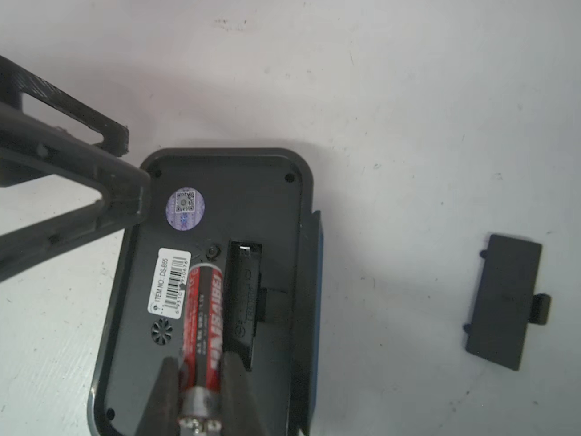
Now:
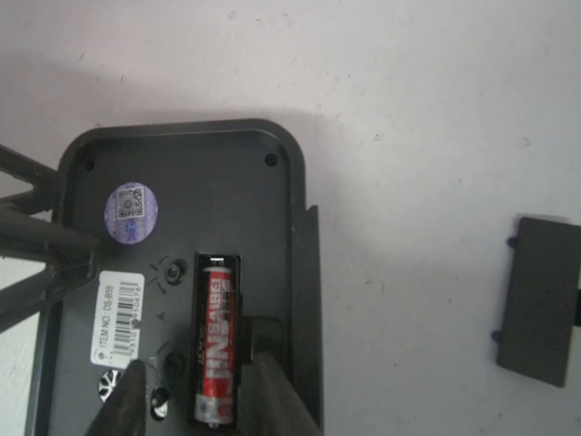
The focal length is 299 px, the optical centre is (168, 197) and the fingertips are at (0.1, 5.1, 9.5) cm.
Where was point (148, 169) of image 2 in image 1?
[199, 179]
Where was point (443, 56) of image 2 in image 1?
[433, 107]
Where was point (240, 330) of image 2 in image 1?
[258, 298]
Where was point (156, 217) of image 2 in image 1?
[203, 212]
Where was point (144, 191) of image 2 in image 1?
[195, 194]
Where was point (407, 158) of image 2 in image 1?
[400, 183]
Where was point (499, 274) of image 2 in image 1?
[471, 279]
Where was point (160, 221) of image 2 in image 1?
[205, 215]
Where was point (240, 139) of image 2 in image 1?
[267, 162]
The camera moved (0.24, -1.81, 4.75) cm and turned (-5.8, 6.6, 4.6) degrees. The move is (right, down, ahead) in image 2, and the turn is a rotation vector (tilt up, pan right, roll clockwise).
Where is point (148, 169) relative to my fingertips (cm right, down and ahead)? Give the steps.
Match in image 1: (199, 179)
Lens distortion: small
With the camera's turn undone = (199, 179) rotated by (5.8, -6.6, -4.6) degrees = (162, 147)
Parallax in y = 147 - 169 = -22 px
Pixels from centre = 147 - 197 = -50 px
Depth = (focal length · move down - pixels from centre · move ahead) / parallax = (299 · (-1.81) - (-50) · 4.75) / (-22) = (-541.19 - (-237.5)) / (-22) = -303.69 / (-22) = 13.8 cm
Right of the camera = (x - centre x) · depth / focal length = (148 - 168) · 13.8 / 299 = -0.9 cm
Down from the camera = (y - centre y) · depth / focal length = (169 - 197) · 13.8 / 299 = -1.3 cm
Offset = (right, down, depth) - fingertips = (-0.9, -1.3, 13.8) - (0.1, 5.1, 9.5) = (-1.0, -6.4, 4.3) cm
Between the fingers? no
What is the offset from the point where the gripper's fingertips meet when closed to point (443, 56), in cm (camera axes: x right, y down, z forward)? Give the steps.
Match in image 1: (433, 107)
Lens distortion: small
With the camera's turn undone = (433, 107) rotated by (5.8, -6.6, -4.6) degrees = (377, 64)
Parallax in x = 377 - 443 = -66 px
Pixels from centre = 377 - 168 = 209 px
Depth = (focal length · move right - pixels from centre · move ahead) / parallax = (299 · 0.24 - 209 · 4.75) / (-66) = (71.76 - 992.75) / (-66) = -920.99 / (-66) = 14.0 cm
Right of the camera ≈ 12.9 cm
Down from the camera ≈ -6.2 cm
Offset = (right, down, depth) - fingertips = (12.9, -6.2, 14.0) - (0.1, 5.1, 9.5) = (12.8, -11.3, 4.5) cm
Between the fingers? no
